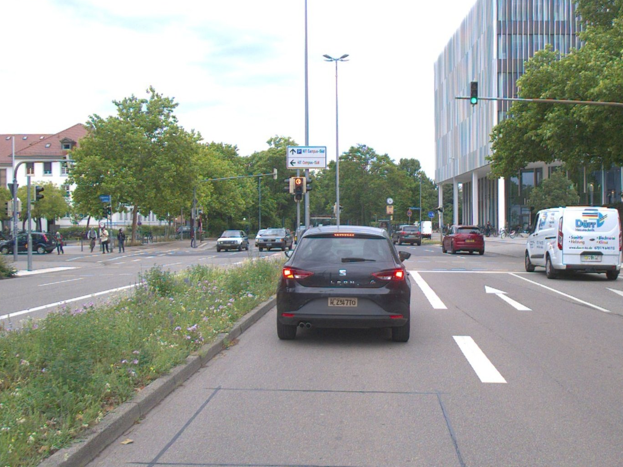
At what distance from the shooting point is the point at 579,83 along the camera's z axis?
2994 cm

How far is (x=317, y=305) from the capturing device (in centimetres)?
861

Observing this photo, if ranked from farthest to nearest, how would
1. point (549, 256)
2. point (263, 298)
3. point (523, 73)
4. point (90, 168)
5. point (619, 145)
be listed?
point (90, 168) > point (523, 73) > point (619, 145) > point (549, 256) > point (263, 298)

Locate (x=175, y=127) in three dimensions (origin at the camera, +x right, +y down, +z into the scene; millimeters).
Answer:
(-11073, -8260, 60870)

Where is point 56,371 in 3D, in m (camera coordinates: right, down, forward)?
(-2.12, 1.09, 6.26)

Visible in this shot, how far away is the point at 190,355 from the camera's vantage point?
7.47 metres

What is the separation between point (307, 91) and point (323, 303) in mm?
25076

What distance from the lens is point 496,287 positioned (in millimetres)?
17265

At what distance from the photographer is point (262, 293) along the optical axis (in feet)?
42.9

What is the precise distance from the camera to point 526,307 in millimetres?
13275

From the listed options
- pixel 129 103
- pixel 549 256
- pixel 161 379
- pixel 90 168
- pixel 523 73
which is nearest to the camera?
pixel 161 379

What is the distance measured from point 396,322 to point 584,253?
489 inches

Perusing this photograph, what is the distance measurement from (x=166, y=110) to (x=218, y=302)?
54779 mm

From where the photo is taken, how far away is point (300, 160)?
106ft

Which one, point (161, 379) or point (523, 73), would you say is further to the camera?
point (523, 73)

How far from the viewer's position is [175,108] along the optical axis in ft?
212

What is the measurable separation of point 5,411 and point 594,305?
36.7ft

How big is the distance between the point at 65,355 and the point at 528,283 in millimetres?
14538

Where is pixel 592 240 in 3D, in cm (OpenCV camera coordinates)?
(756, 18, 1930)

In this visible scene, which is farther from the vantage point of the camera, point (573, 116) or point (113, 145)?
point (113, 145)

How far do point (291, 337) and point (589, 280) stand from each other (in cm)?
1307

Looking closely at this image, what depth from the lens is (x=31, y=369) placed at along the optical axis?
6.80m

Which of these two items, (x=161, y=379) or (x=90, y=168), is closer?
(x=161, y=379)
